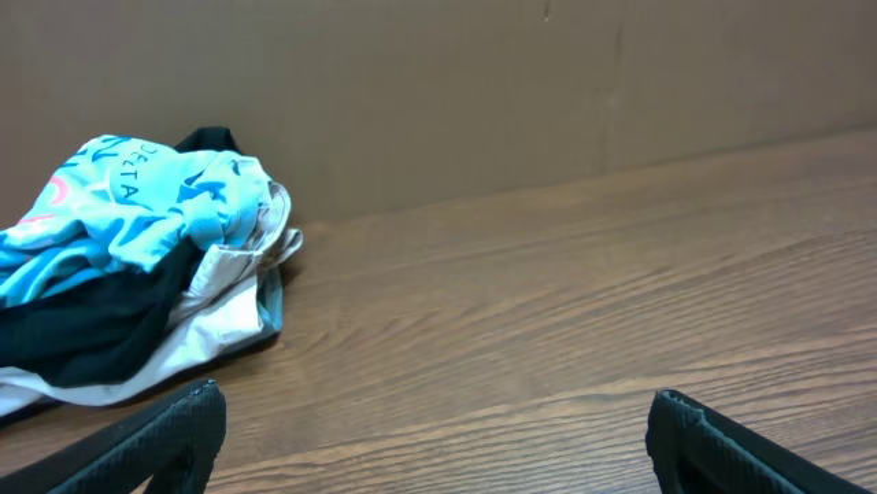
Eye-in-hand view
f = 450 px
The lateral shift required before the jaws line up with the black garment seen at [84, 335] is 25.2 centimeters left.
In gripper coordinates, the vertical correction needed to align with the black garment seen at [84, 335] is 12.0 centimeters down.
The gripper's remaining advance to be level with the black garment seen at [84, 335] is 18.1 centimeters.
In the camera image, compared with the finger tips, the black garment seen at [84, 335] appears higher.
